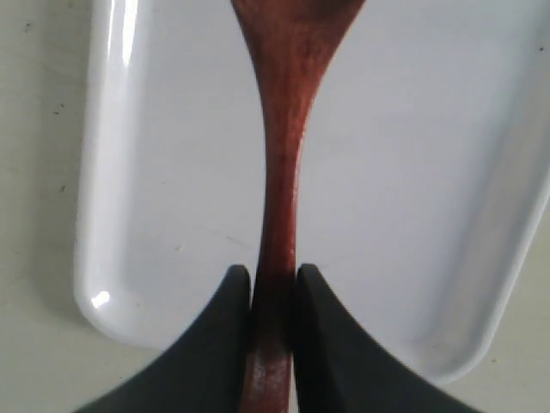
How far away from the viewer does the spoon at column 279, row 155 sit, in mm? 101 millimetres.
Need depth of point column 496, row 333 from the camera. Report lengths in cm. 21.5 centimetres.
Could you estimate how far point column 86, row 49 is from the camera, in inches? 6.8 inches.
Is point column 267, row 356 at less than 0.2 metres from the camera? Yep.
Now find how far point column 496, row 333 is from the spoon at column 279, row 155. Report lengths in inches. 7.0 inches.
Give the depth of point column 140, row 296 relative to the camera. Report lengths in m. 0.201 metres.
